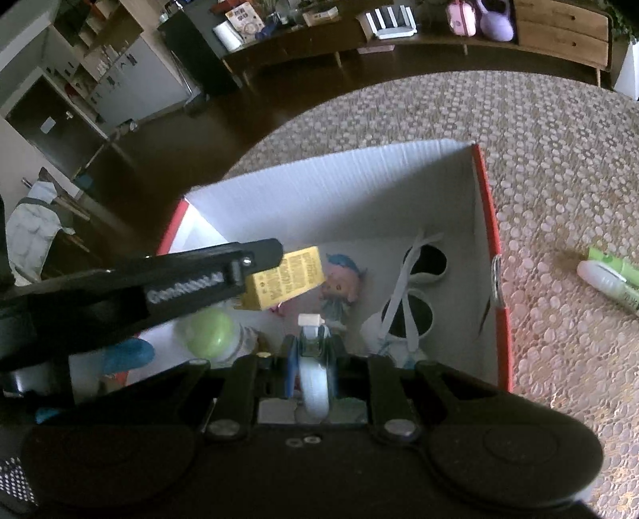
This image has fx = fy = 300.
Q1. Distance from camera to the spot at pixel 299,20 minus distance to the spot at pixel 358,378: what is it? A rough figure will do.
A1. 1239mm.

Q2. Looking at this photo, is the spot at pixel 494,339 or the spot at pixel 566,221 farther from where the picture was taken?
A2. The spot at pixel 566,221.

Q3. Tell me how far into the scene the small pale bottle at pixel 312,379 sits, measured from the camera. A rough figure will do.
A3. 128mm.

